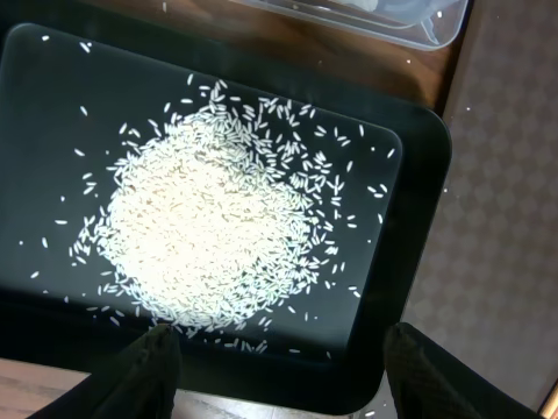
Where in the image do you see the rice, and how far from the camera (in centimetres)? (214, 221), 23.7 cm
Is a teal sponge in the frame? no
